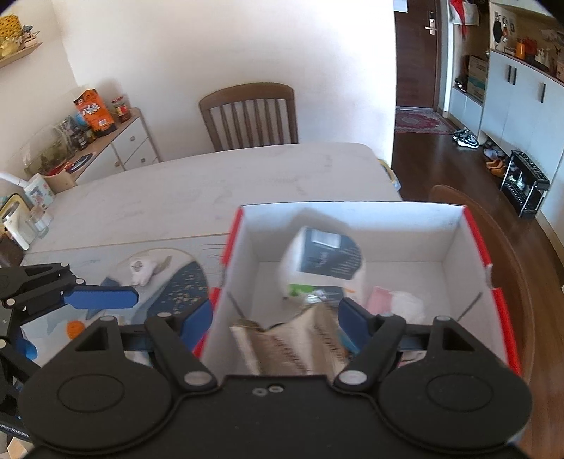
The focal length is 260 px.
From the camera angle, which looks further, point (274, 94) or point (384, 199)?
point (274, 94)

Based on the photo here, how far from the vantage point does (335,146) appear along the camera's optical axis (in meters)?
0.550

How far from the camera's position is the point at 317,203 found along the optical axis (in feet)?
0.910

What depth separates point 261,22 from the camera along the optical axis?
771 mm

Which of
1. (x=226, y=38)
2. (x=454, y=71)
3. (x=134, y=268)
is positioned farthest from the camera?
(x=454, y=71)

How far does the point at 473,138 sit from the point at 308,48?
5.795ft

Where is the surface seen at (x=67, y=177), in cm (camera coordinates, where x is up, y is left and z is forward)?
(22.7, 74.2, 67.8)

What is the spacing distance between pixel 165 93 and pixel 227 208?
939mm

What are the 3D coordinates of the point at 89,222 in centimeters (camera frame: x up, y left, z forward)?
(5.0, 46.3, 52.0)

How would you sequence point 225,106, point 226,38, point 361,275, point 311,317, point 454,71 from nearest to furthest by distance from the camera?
1. point 311,317
2. point 361,275
3. point 226,38
4. point 225,106
5. point 454,71

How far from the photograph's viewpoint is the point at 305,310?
21.3cm

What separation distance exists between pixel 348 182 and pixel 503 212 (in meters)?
1.591

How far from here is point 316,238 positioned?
25.3cm

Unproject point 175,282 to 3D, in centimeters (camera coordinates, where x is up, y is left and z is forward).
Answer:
(-5.9, 15.4, 36.5)

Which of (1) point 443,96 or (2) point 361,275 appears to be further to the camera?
(1) point 443,96

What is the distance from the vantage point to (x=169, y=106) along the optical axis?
3.449ft

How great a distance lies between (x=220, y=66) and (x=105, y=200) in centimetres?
75.5

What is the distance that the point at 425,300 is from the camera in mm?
281

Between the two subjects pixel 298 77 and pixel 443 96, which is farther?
pixel 443 96

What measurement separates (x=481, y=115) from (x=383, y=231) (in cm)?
230.8

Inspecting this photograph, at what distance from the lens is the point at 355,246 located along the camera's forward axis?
0.276 metres

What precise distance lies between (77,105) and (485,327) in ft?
4.860

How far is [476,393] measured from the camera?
42 mm
